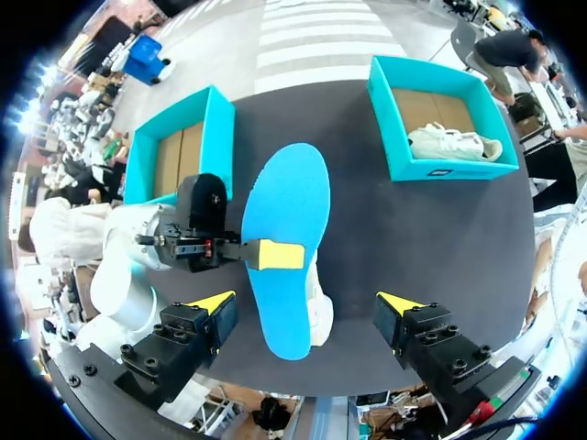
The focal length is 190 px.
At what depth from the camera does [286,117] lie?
1.550 ft

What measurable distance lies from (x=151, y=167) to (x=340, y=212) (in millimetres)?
676

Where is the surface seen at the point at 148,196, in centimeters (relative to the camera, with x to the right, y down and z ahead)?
(-56.3, -10.3, 51.1)

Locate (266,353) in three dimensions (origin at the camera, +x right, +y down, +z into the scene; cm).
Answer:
(-11.7, 37.5, 46.9)

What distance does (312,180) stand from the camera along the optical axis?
0.191 metres

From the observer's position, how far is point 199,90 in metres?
0.361

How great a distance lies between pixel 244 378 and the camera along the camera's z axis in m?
0.480

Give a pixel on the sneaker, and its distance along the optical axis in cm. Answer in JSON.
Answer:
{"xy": [321, 307], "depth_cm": 35.8}

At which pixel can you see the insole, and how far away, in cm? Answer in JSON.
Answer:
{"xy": [285, 237], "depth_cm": 18.5}

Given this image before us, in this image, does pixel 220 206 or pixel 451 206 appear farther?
pixel 451 206

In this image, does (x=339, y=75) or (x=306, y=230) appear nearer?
(x=306, y=230)

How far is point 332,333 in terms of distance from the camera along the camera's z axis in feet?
1.452

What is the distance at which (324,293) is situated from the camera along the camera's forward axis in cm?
44.9

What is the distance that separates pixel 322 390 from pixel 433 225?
0.581 metres

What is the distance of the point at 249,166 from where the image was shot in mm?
483

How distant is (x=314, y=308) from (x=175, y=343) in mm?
319

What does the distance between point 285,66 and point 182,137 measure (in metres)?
1.383

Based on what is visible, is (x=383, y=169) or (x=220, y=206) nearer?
(x=220, y=206)

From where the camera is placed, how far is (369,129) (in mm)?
440
